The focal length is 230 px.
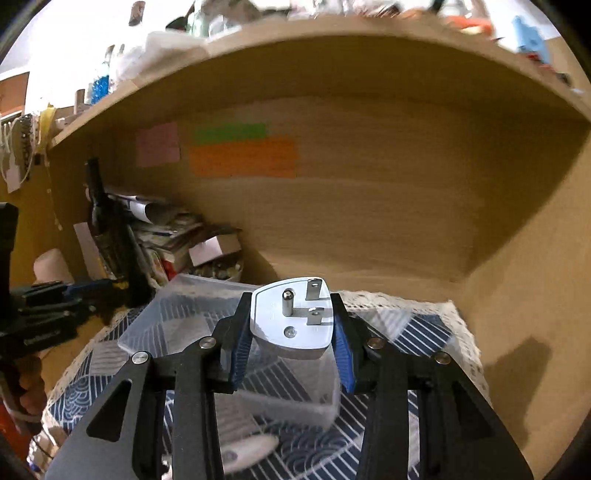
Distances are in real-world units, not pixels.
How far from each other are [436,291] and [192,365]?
0.42 metres

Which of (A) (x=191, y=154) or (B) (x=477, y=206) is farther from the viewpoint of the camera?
(A) (x=191, y=154)

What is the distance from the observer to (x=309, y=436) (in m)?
0.18

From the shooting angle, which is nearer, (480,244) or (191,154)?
(480,244)

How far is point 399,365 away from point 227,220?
40.1 cm

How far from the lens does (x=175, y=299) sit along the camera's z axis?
358mm

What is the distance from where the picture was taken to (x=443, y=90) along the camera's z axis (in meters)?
0.15

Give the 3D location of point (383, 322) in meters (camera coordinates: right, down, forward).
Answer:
(0.145, 0.120, 0.317)

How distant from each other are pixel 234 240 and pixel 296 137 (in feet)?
0.71

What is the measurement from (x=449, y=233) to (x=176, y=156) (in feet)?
1.70

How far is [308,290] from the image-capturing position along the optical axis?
4.41 inches

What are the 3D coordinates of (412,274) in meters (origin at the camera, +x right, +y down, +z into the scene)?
(0.217, 0.053, 0.361)

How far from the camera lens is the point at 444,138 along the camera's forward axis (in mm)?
248

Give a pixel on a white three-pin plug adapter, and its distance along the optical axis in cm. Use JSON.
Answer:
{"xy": [292, 318], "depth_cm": 10.5}

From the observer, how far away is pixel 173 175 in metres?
0.41

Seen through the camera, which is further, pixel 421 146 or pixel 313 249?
pixel 313 249

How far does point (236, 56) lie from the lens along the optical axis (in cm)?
11.2

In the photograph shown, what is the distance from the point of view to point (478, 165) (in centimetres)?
24.2
